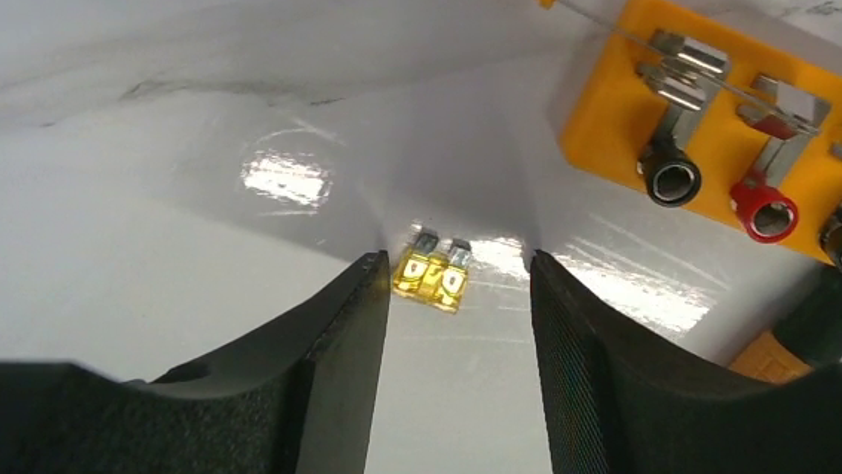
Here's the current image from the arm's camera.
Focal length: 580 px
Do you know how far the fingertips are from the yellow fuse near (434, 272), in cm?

0.5 centimeters

